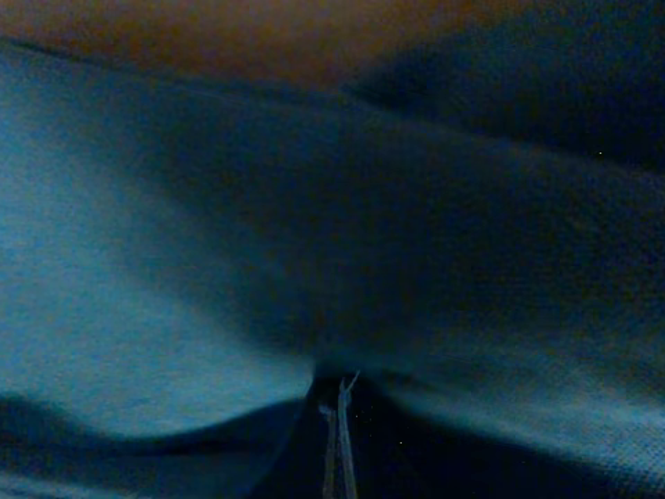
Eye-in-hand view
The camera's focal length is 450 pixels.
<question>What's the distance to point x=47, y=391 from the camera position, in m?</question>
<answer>0.117</answer>
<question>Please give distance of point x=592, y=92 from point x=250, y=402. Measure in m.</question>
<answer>0.096</answer>
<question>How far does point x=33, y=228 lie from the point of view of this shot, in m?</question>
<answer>0.099</answer>
